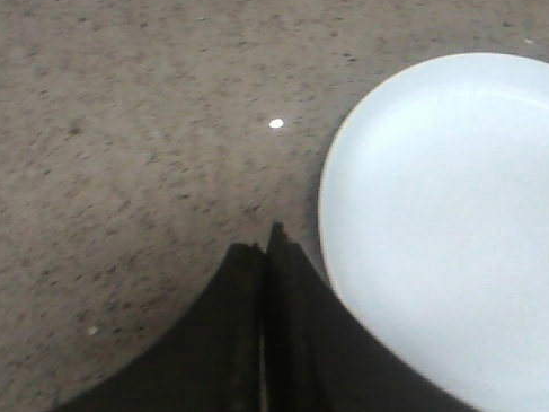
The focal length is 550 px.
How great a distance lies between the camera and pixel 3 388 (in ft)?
0.741

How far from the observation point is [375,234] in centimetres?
25.8

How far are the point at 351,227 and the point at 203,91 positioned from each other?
10.0 cm

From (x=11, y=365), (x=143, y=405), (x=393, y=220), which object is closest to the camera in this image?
(x=143, y=405)

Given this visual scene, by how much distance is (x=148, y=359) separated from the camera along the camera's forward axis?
75 millimetres

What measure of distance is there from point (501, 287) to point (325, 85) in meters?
0.127

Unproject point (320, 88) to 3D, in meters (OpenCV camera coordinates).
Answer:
(0.024, -0.061, 0.282)

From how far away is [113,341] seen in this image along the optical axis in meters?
0.235

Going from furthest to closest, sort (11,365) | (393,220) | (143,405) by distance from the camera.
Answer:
(393,220) > (11,365) > (143,405)

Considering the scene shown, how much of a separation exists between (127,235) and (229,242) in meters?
0.045

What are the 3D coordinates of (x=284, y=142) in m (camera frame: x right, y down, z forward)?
(0.005, -0.031, 0.270)

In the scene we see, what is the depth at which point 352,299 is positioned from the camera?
24.2 centimetres

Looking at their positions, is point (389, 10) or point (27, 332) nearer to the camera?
point (27, 332)

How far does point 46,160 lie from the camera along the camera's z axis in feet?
0.839

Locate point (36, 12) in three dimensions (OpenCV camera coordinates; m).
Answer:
(-0.124, -0.100, 0.280)

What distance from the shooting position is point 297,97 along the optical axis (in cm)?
27.9

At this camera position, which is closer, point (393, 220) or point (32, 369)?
point (32, 369)

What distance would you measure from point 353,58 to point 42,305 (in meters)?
0.191

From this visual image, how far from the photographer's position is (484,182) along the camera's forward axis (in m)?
0.271

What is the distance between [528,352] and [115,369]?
17.5 cm

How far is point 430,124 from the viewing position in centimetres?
27.6

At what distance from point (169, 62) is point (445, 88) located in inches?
5.55

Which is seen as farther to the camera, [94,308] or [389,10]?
[389,10]
